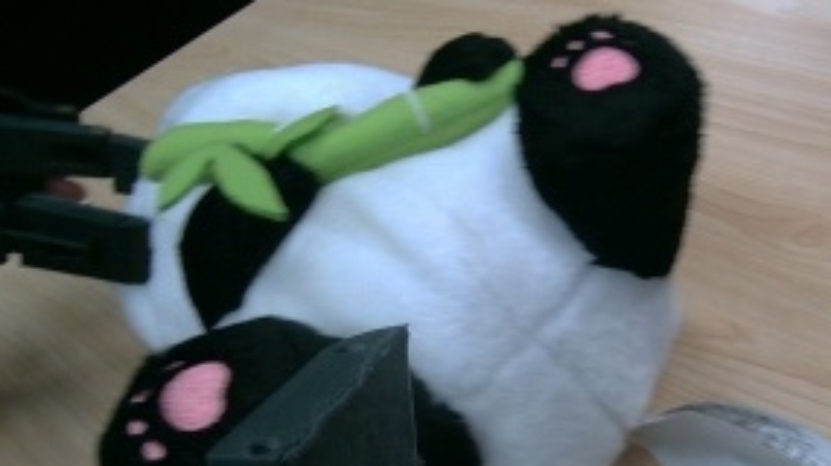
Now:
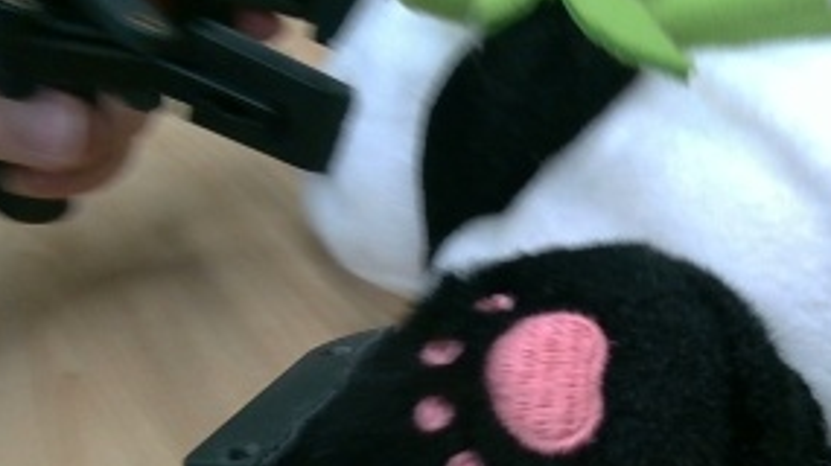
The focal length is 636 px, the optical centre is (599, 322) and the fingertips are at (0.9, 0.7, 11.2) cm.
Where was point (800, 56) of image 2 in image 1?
[412, 167]
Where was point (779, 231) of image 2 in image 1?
[386, 284]
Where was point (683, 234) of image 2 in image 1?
[331, 299]
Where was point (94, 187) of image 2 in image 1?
out of view
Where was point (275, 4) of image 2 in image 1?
[77, 169]
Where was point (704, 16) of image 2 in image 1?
[344, 159]
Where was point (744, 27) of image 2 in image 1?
[373, 161]
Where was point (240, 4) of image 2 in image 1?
[47, 175]
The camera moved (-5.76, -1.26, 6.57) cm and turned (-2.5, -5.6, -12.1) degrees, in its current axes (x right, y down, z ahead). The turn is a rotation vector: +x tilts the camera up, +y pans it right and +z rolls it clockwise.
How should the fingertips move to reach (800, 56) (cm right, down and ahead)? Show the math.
In image 1: (412, 167)
Lens distortion: small
Without the rotation = (412, 167) rotated by (2.5, 5.6, 12.1) degrees = (514, 112)
Parallax in x = 514 − 800 = -286 px
Pixels from centre = 514 − 599 = -85 px
Depth = (focal length × move right − pixels from centre × move ahead) / parallax = (636 × (-5.76) − (-85) × 6.57) / (-286) = (-3663.36 − (-558.45)) / (-286) = -3104.91 / (-286) = 10.9 cm
Right of the camera = (x − centre x) × depth / focal length = (800 − 599) × 10.9 / 636 = 3.4 cm
Down from the camera = (y − centre y) × depth / focal length = (56 − 322) × 10.9 / 636 = -4.6 cm
Offset = (right, down, depth) − fingertips = (3.4, -4.6, 10.9) − (0.9, 0.7, 11.2) = (2.5, -5.3, -0.3) cm
Would closing now pinch that exact spot? no
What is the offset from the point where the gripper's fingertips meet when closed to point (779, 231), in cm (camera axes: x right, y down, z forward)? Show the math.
In image 1: (386, 284)
Lens distortion: small
Without the rotation = (386, 284) rotated by (2.5, 5.6, 12.1) degrees = (467, 221)
Parallax in x = 467 − 779 = -312 px
Pixels from centre = 467 − 599 = -132 px
Depth = (focal length × move right − pixels from centre × move ahead) / parallax = (636 × (-5.76) − (-132) × 6.57) / (-312) = (-3663.36 − (-867.24)) / (-312) = -2796.12 / (-312) = 9.0 cm
Right of the camera = (x − centre x) × depth / focal length = (779 − 599) × 9.0 / 636 = 2.5 cm
Down from the camera = (y − centre y) × depth / focal length = (231 − 322) × 9.0 / 636 = -1.3 cm
Offset = (right, down, depth) − fingertips = (2.5, -1.3, 9.0) − (0.9, 0.7, 11.2) = (1.6, -2.0, -2.2) cm
Would closing now pinch that exact spot? no
